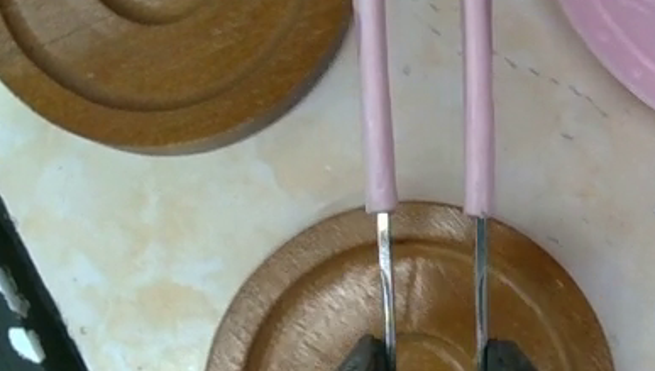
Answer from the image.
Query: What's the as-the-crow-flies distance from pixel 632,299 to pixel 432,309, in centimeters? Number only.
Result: 5.5
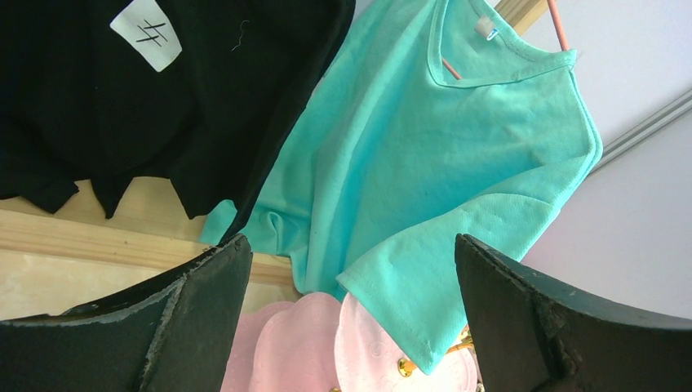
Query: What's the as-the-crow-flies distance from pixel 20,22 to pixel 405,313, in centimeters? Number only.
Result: 37.7
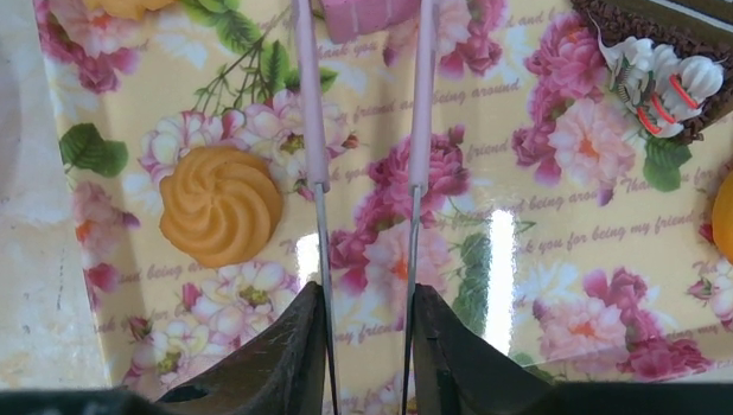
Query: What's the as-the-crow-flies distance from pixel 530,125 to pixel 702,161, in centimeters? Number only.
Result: 6.6
